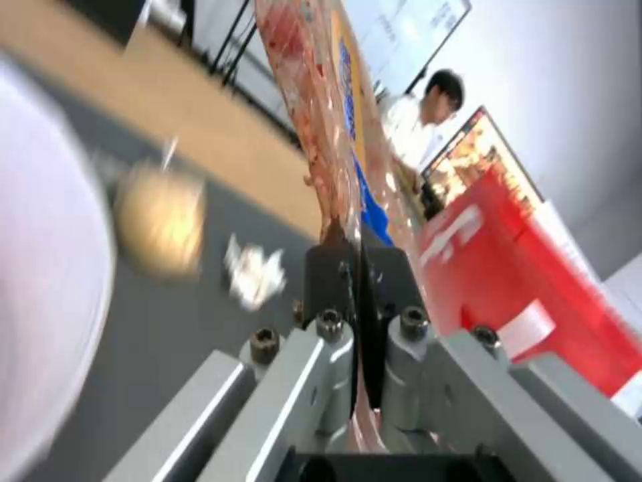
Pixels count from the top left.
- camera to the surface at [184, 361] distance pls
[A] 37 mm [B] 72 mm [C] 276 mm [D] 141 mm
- C
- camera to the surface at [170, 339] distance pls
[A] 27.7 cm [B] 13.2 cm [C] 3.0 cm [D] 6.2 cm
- A
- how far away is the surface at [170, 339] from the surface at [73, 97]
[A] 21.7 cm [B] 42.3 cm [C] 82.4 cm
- A
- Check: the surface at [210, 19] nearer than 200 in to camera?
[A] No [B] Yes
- B
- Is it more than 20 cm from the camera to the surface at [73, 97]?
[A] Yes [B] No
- A
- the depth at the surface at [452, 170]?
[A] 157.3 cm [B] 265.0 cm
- A
